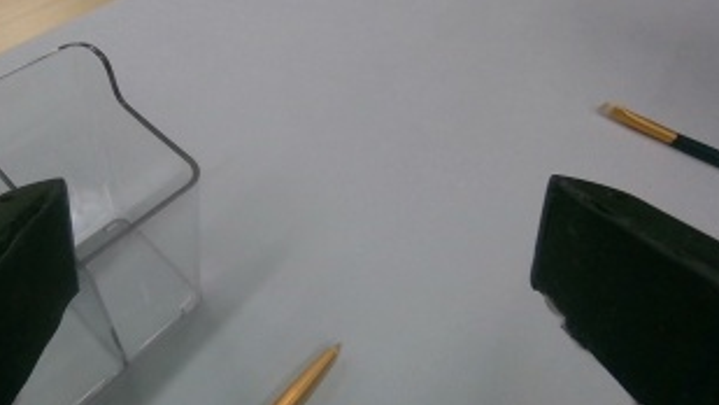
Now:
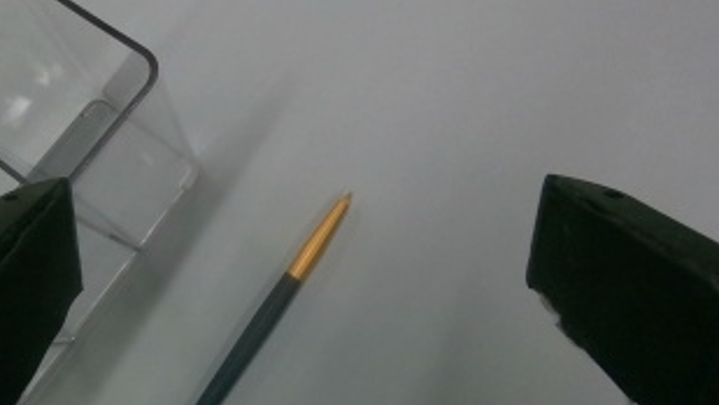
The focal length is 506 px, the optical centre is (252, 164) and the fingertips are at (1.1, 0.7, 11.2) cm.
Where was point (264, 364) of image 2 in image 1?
out of view
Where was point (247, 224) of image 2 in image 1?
[237, 355]
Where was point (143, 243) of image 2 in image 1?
[132, 356]
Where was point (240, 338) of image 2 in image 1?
out of view
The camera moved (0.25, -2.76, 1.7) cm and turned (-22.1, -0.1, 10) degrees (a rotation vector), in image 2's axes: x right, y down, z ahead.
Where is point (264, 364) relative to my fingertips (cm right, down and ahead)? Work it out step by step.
In image 1: out of view, so can't triangulate
Estimated depth ≈ 18.4 cm
Right of the camera = (x - centre x) * depth / focal length = (264 - 252) * 18.4 / 506 = 0.4 cm
Down from the camera = (y - centre y) * depth / focal length = (364 - 164) * 18.4 / 506 = 7.3 cm
From the fingertips = (right, down, depth) - fingertips = (0.4, 7.3, 18.4) - (1.1, 0.7, 11.2) = (-0.7, 6.6, 7.2) cm
Would closing now pinch that exact spot? no
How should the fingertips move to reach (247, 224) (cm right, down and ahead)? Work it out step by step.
In image 1: (237, 355)
Lens distortion: small
Corrected for the turn = (237, 355) rotated by (22.1, 0.1, -10) degrees = (254, 152)
Parallax in y = 152 - 224 = -72 px
Pixels from centre = 152 - 164 = -12 px
Depth = (focal length * move down - pixels from centre * move ahead) / parallax = (506 * (-2.76) - (-12) * 1.7) / (-72) = (-1396.56 - (-20.4)) / (-72) = -1376.16 / (-72) = 19.1 cm
Right of the camera = (x - centre x) * depth / focal length = (247 - 252) * 19.1 / 506 = -0.2 cm
Down from the camera = (y - centre y) * depth / focal length = (224 - 164) * 19.1 / 506 = 2.3 cm
From the fingertips = (right, down, depth) - fingertips = (-0.2, 2.3, 19.1) - (1.1, 0.7, 11.2) = (-1.3, 1.6, 7.9) cm
Would closing now pinch that exact spot? no
